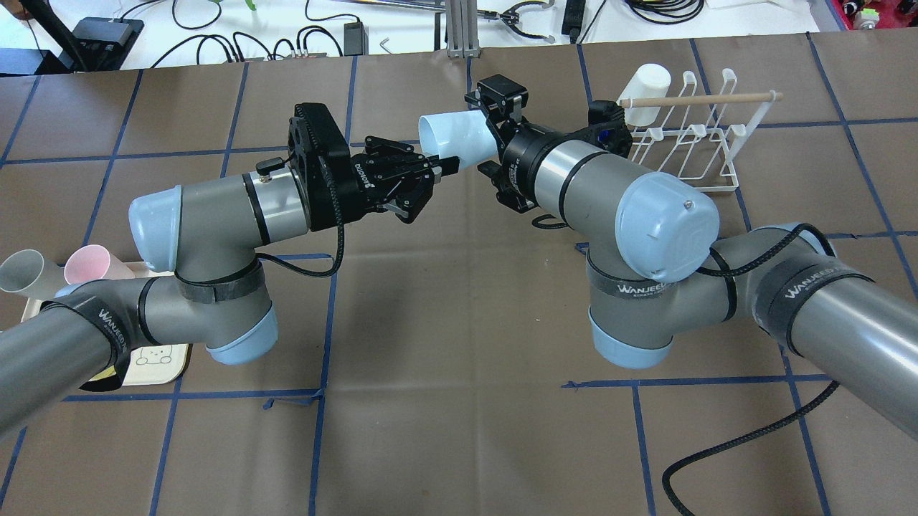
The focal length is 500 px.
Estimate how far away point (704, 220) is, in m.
0.37
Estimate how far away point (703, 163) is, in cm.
91.5
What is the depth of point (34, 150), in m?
1.04
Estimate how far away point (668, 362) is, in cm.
78.6
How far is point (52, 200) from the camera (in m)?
0.99
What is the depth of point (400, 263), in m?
0.88
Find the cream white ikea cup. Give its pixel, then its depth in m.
(650, 80), 0.817 m
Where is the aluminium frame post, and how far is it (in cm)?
(463, 43), 103.6 cm
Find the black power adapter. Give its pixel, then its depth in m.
(573, 14), 1.191 m
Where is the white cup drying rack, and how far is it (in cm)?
(724, 152), 92.3 cm
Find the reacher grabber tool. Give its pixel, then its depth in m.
(509, 14), 1.210 m
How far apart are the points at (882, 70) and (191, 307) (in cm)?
128.7
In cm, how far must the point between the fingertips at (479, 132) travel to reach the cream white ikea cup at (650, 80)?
37.2
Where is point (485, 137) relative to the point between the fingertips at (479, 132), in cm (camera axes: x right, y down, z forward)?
0.7, 1.0, -1.7
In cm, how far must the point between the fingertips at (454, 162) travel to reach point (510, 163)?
11.1
